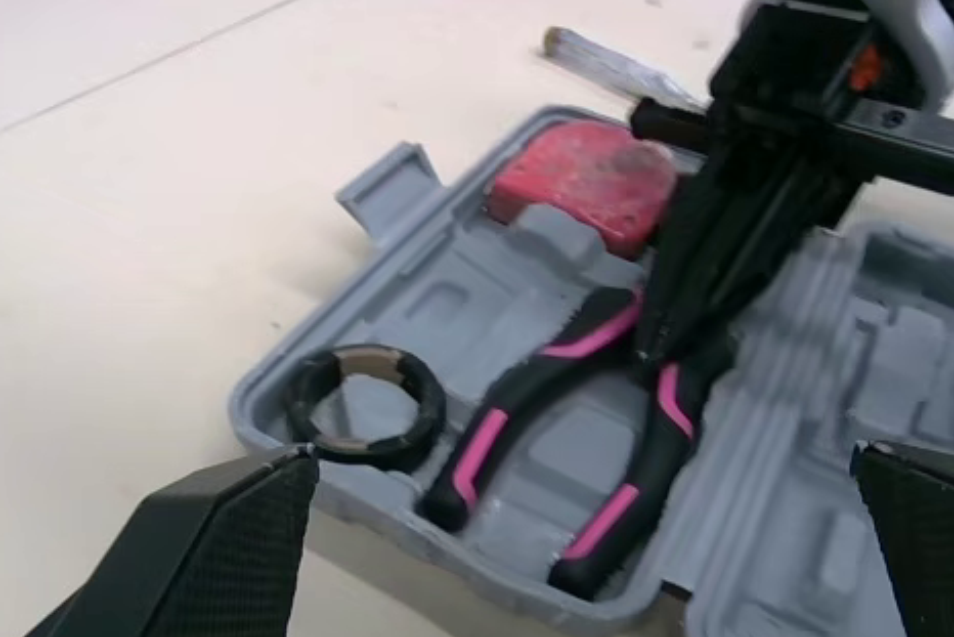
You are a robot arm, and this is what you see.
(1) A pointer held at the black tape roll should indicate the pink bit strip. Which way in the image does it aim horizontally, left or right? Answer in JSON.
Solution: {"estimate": "right"}
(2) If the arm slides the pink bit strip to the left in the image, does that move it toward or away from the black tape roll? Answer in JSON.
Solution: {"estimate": "toward"}
